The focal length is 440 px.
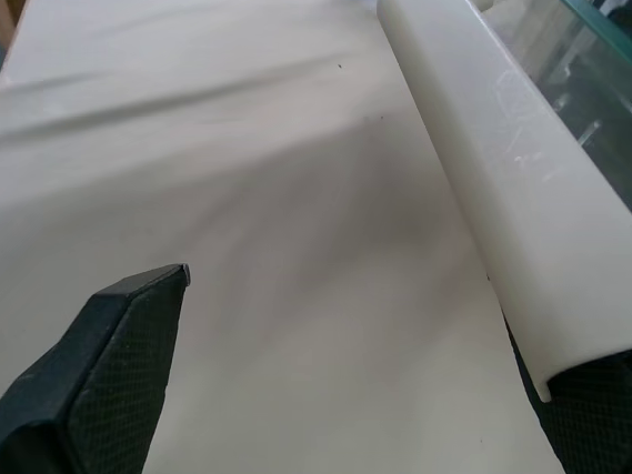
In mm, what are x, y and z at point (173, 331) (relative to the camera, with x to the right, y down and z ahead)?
(-29, 19, 90)

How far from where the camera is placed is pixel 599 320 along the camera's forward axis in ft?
0.203

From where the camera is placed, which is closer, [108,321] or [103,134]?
[108,321]

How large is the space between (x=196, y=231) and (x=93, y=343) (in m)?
0.116

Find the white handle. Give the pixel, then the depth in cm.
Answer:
(504, 198), 7.8 cm

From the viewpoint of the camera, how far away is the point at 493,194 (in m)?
0.080

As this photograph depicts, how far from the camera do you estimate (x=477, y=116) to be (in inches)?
3.48

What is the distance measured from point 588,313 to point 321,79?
0.730 feet

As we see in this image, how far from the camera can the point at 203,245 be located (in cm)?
17.2

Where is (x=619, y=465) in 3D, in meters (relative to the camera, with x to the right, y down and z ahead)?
(0.042, 0.032, 0.059)

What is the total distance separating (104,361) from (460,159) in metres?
0.073

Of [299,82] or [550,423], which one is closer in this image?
[550,423]

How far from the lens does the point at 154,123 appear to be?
21.9 cm

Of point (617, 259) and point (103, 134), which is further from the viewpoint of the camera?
point (103, 134)

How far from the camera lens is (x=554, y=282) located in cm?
6.6

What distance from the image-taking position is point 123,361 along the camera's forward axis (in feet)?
0.223

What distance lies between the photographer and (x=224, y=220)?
182 millimetres
